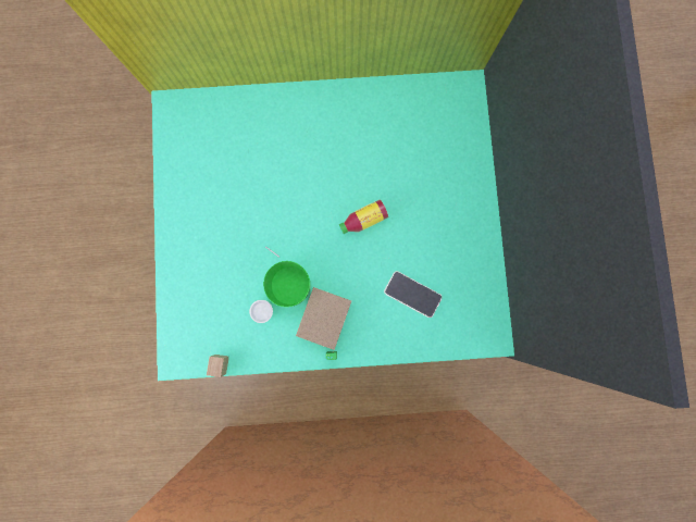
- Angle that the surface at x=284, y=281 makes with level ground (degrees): 0°
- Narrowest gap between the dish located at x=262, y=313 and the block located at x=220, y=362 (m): 0.115 meters
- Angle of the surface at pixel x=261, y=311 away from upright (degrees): 90°
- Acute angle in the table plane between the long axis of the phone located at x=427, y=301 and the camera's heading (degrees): 62°
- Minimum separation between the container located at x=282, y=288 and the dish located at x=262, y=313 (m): 0.018 meters
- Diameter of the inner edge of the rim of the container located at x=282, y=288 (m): 0.114 meters
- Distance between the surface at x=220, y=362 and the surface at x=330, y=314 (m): 0.302 meters
